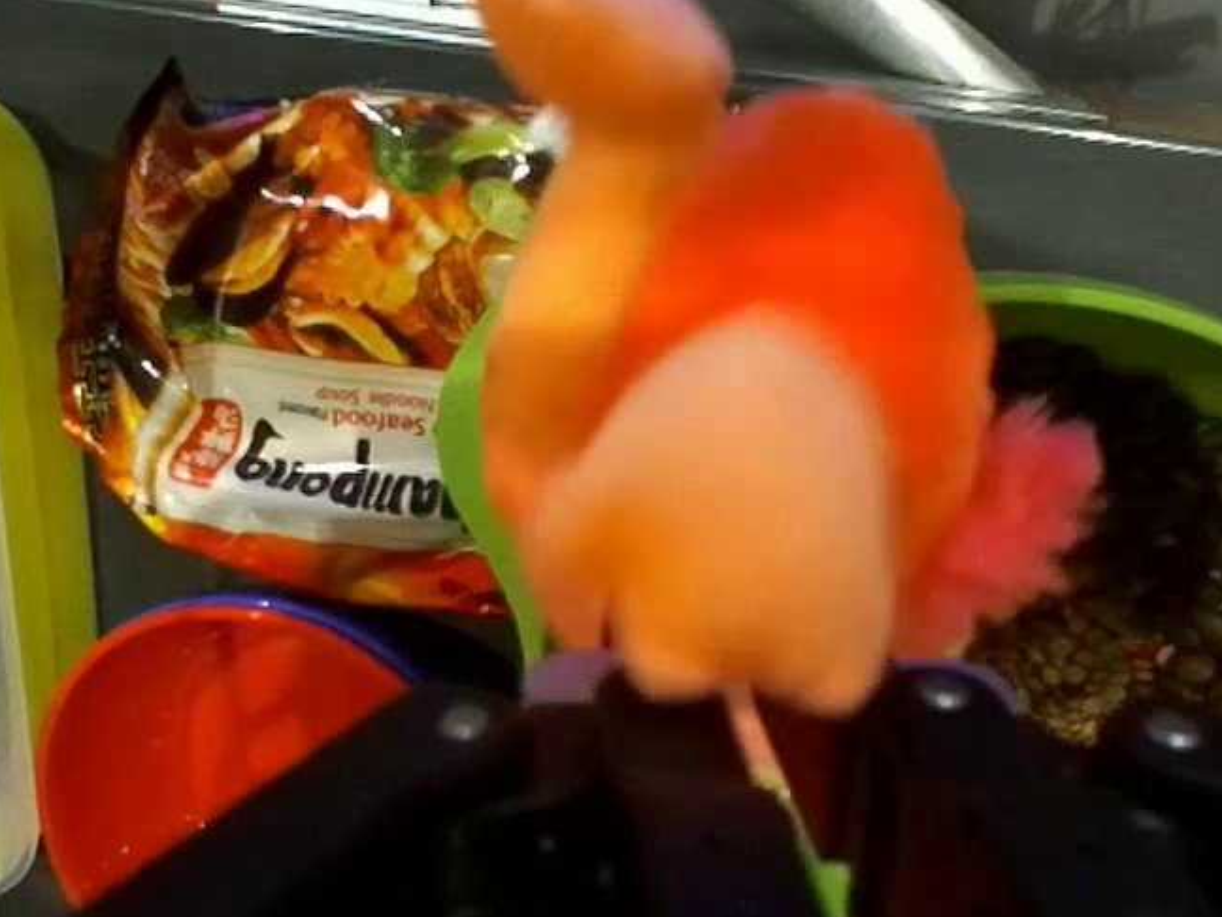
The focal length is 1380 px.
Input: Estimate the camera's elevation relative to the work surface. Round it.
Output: 35 centimeters.
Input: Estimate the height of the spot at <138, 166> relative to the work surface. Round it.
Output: 6 centimeters.
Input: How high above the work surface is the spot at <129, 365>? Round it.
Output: 4 centimeters.
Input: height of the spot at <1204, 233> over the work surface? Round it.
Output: 0 centimeters.
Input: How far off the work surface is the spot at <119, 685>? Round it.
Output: 4 centimeters.
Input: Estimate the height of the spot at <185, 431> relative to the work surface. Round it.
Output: 4 centimeters.
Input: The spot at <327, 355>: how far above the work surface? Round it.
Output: 4 centimeters.
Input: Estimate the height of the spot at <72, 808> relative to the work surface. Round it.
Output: 5 centimeters.
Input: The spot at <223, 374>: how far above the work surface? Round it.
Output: 4 centimeters.
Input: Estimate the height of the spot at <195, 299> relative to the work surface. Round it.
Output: 4 centimeters.
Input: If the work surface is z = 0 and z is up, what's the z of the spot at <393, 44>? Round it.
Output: 0 centimeters.
